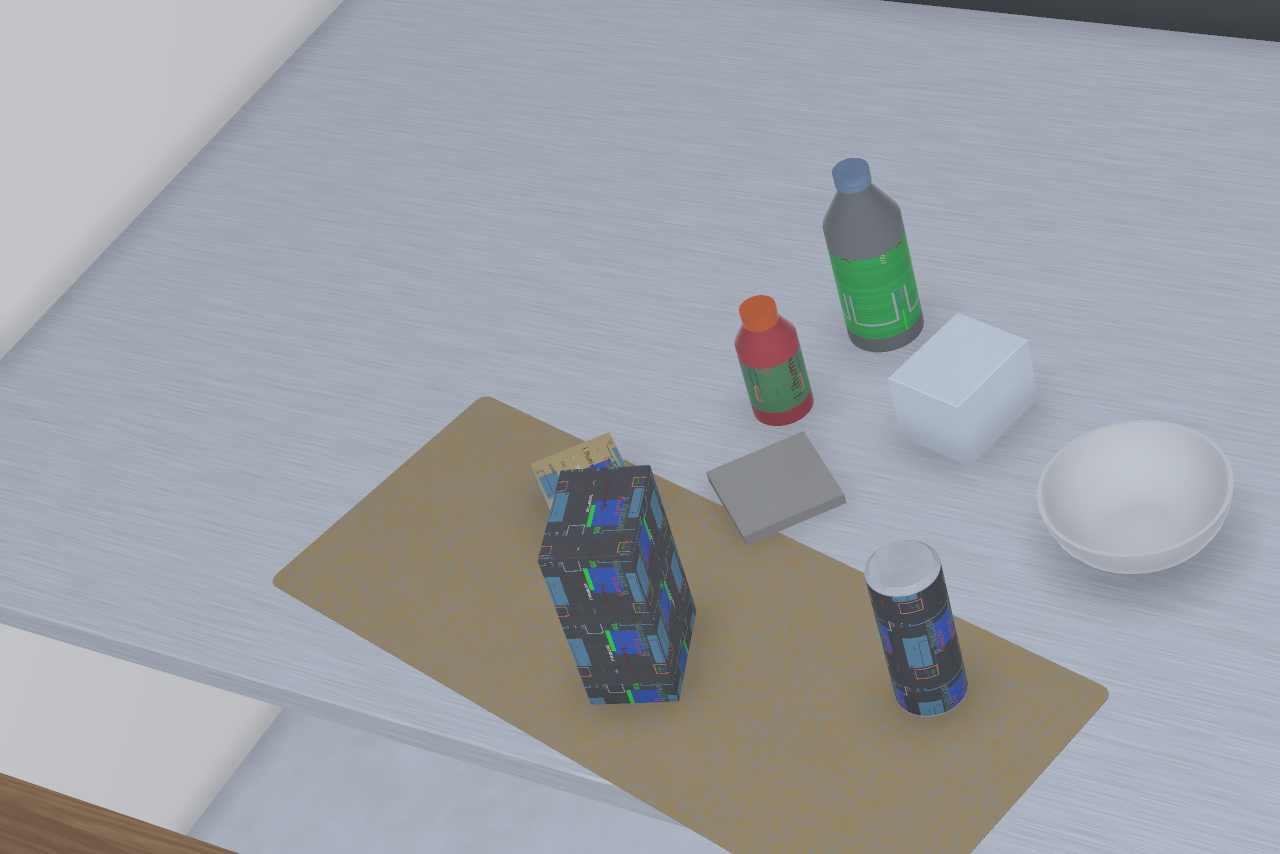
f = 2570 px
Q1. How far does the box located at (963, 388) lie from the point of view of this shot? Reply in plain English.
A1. Depth: 1.99 meters.

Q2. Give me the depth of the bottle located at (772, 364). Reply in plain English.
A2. I'd say 2.06 meters.

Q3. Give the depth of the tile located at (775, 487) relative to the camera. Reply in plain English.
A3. Maybe 2.03 meters.

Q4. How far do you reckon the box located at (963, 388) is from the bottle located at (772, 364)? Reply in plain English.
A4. Roughly 0.16 meters.

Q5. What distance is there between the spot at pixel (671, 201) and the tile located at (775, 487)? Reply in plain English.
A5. About 0.42 meters, straight-line.

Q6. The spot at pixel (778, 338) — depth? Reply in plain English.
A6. Estimated at 2.05 meters.

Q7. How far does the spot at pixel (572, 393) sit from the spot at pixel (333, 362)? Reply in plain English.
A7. I get 0.25 meters.

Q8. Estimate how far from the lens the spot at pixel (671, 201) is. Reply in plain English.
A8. It's 2.36 meters away.

